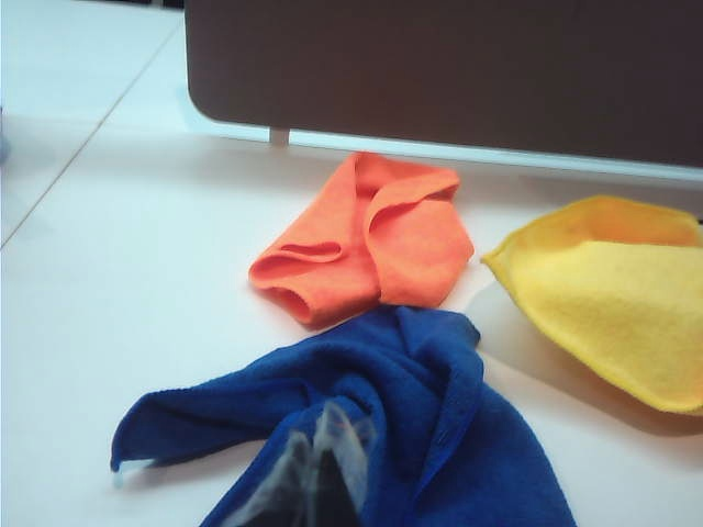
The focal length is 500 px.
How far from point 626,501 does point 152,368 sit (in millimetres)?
276

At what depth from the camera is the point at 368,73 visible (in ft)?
1.835

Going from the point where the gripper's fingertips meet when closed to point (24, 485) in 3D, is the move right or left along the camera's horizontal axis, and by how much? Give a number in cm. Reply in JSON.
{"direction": "left", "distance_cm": 14.5}

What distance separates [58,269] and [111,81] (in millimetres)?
440

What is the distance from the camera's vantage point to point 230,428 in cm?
25.4

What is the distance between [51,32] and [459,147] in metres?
0.728

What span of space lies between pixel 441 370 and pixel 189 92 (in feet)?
1.437

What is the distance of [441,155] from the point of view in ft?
2.139

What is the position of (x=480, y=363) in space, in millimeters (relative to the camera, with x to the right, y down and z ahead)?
(65, 54, 273)

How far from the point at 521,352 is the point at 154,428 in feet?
0.801

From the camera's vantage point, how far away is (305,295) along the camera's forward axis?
33.2 cm

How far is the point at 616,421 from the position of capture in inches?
12.44

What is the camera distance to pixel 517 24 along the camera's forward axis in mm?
551

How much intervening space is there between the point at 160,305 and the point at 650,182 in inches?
25.33

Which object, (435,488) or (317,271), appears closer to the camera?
(435,488)

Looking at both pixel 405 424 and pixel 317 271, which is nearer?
pixel 405 424

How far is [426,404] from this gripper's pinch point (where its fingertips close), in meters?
0.174

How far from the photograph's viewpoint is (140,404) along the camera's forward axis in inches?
8.97

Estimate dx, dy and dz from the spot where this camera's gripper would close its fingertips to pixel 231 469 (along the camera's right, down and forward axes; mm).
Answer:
(-56, 65, 156)

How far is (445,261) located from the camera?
1.305 ft

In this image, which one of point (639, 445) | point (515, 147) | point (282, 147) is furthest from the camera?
point (515, 147)

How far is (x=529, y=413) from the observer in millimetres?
311

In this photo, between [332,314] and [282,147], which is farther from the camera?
[282,147]

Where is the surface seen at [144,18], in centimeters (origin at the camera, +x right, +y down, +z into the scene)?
(-44.6, -50.9, 103.3)

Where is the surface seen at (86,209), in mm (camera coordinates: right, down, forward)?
(-233, -47, 426)

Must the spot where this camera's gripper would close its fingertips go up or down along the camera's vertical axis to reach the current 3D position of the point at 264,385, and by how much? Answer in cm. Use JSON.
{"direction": "down", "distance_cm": 2.5}

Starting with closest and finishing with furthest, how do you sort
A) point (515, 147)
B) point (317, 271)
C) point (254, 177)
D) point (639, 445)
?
point (639, 445) → point (317, 271) → point (254, 177) → point (515, 147)
